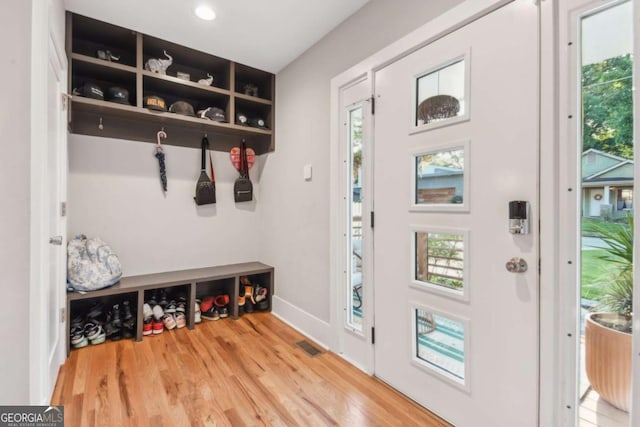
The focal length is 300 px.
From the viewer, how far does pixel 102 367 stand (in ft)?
6.50

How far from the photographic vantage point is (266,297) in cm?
312

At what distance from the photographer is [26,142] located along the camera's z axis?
1121 mm

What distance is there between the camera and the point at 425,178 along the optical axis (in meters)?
1.62

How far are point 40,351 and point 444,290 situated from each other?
1.82 metres

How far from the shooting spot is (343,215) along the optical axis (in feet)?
7.14

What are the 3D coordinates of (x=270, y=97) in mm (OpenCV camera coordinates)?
(-516, -1208, 3076)

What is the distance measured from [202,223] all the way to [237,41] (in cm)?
174

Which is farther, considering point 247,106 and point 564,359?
point 247,106

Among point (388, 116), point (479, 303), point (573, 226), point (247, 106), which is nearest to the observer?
point (573, 226)

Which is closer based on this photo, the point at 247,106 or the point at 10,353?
the point at 10,353

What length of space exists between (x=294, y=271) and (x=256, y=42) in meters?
2.00

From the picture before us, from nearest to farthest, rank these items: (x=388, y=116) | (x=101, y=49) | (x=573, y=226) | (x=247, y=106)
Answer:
(x=573, y=226)
(x=388, y=116)
(x=101, y=49)
(x=247, y=106)

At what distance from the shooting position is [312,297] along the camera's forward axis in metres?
2.51

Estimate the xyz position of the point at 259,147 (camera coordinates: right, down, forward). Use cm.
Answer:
(-68, -74, 333)

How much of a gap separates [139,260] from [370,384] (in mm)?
2308

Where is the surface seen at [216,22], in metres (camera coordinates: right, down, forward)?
(-0.76, -1.41, 2.18)

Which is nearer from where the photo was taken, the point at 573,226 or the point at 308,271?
the point at 573,226

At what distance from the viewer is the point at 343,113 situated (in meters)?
2.16

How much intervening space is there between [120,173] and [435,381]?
2954mm

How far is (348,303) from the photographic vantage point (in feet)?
7.12

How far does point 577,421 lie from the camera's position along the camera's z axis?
110 cm

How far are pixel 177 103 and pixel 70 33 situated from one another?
0.79 metres
